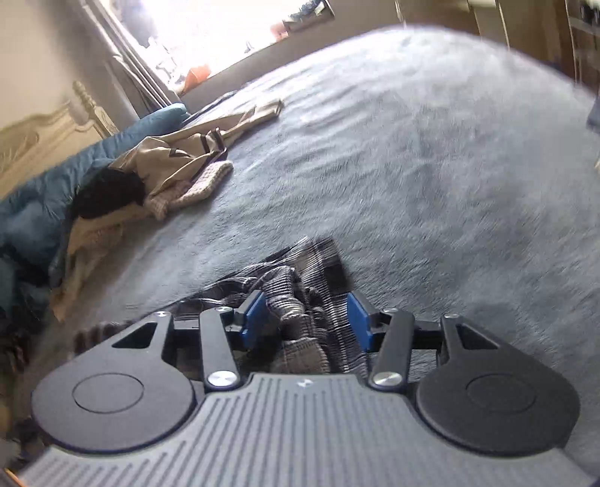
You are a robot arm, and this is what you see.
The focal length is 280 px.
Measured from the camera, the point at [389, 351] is 2.8 inches away.
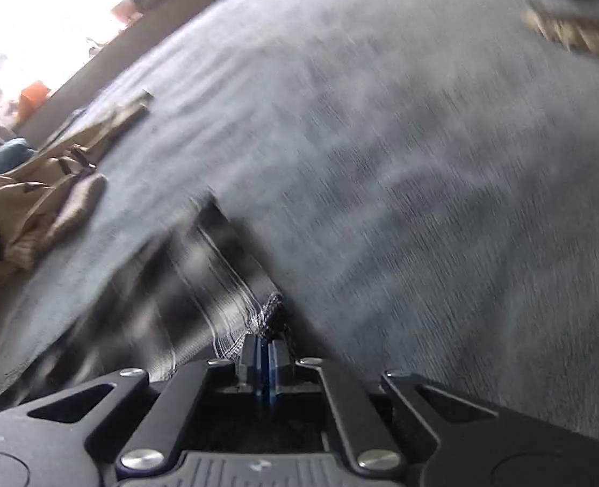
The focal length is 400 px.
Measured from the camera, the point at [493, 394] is 5.0 inches away.
